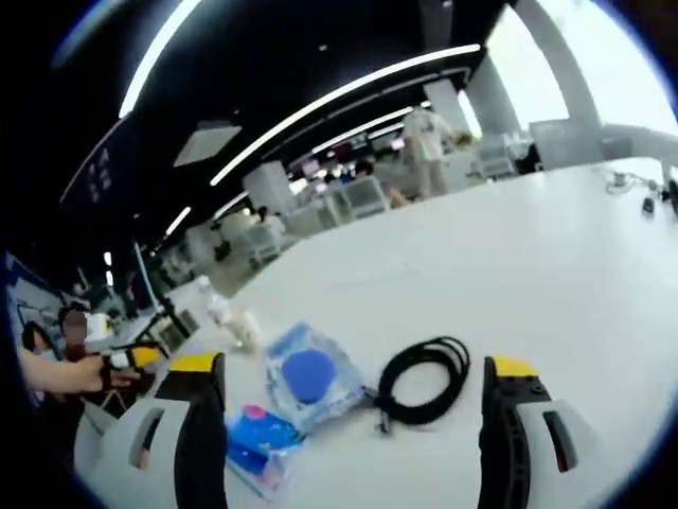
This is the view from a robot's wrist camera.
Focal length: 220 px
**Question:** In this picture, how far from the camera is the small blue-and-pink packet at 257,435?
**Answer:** 0.204 metres

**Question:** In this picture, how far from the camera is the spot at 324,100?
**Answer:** 3.356 metres

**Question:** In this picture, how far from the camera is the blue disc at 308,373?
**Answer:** 0.287 metres

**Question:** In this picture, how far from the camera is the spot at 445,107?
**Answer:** 4.110 metres

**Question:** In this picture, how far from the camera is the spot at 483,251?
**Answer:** 0.399 metres

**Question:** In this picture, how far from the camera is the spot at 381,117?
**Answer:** 4.819 metres

